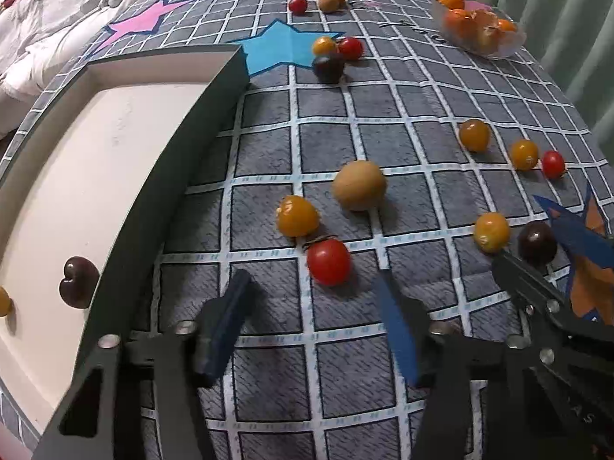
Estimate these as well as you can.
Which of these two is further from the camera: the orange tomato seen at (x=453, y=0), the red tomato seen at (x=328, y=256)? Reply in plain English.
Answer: Looks like the orange tomato.
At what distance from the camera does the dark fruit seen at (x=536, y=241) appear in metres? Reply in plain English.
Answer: It's roughly 0.115 m from the lens.
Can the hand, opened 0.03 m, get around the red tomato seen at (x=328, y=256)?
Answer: yes
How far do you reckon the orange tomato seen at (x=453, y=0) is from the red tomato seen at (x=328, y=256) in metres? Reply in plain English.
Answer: 0.333 m or so.
